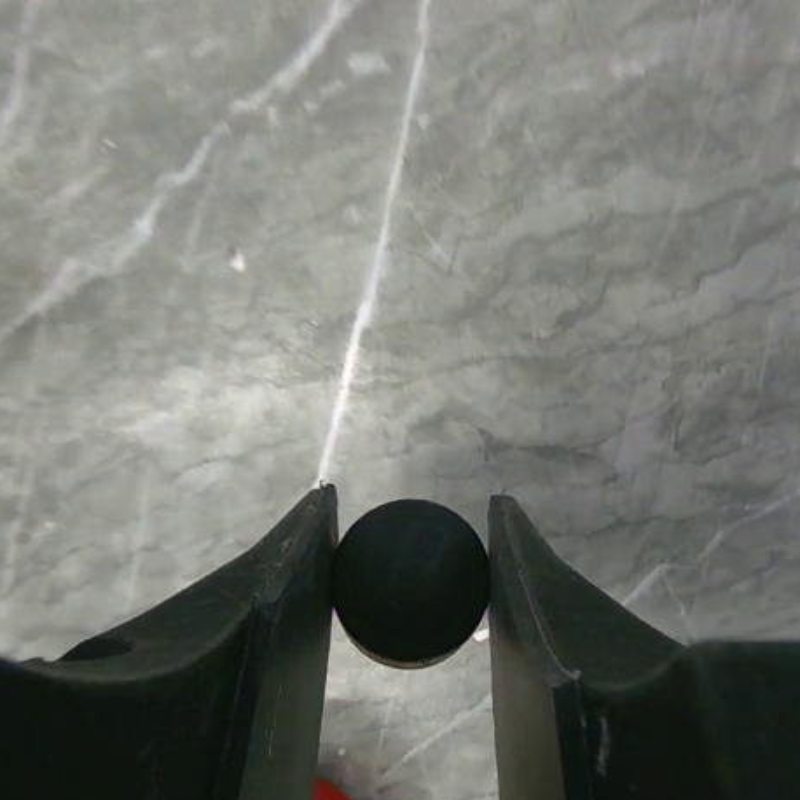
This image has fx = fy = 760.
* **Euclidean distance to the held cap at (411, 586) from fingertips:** 0.020 meters
